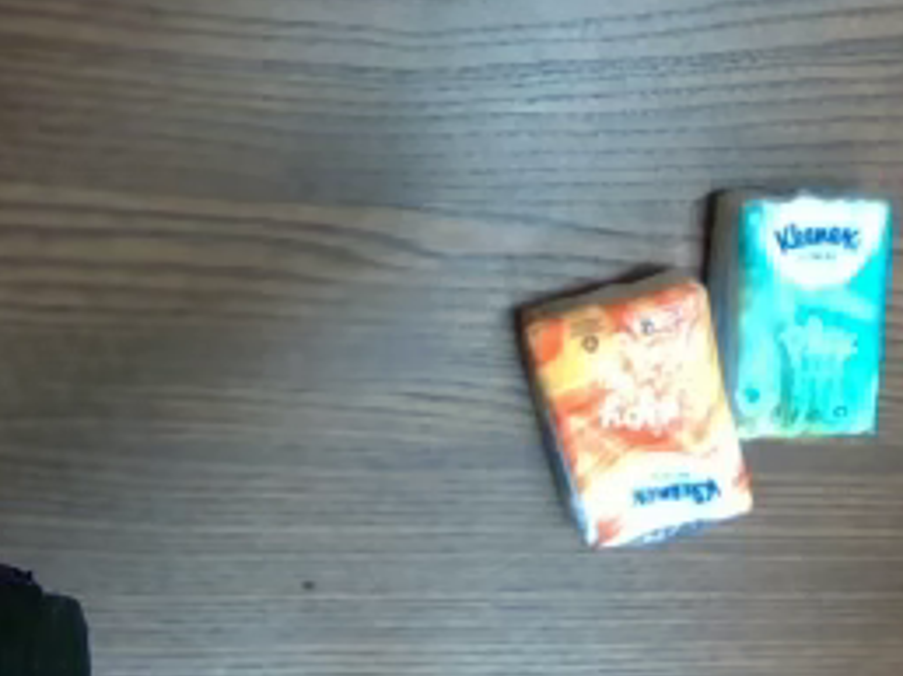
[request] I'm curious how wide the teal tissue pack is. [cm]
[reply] 5.1
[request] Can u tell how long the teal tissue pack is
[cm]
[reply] 7.3
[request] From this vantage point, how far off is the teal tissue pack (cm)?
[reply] 33.5
